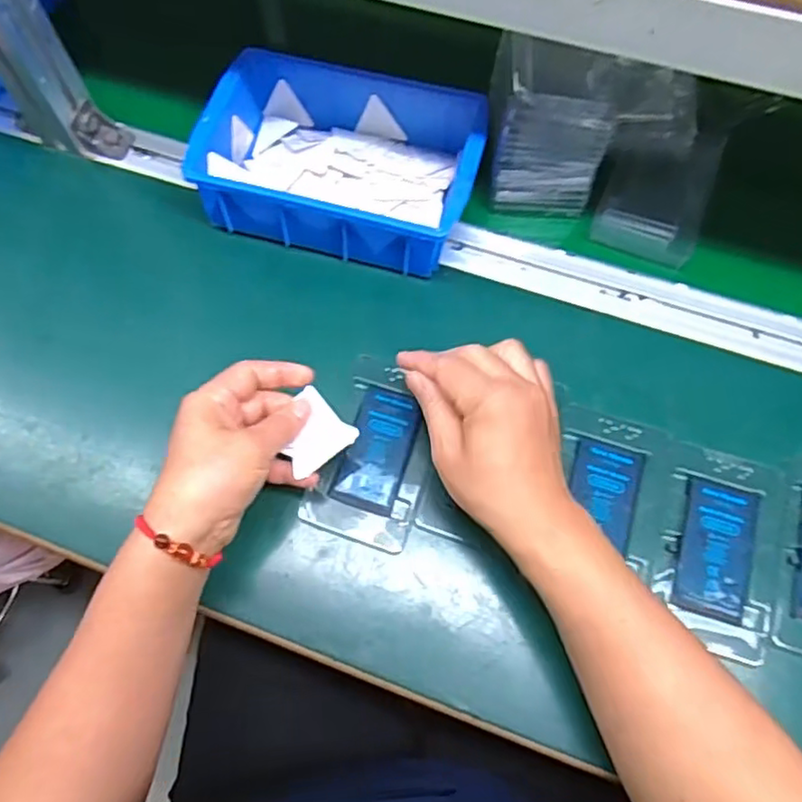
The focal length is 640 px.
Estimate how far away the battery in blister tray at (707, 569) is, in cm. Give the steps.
Edges: (737, 456), (710, 651)
Actual span ≈ 12.7 cm
Span in pixels = √((737 - 710)² + (651 - 456)²) = 197 px
Depth = focal length × actual span / span in pixels = 640 × 12.7 / 197 = 41.3 cm
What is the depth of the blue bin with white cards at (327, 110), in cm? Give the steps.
Edges: (194, 125), (471, 193)
Actual span ≈ 22.3 cm
Span in pixels = √((471 - 194)² + (193 - 125)²) = 285 px
Depth = focal length × actual span / span in pixels = 640 × 22.3 / 285 = 50.1 cm
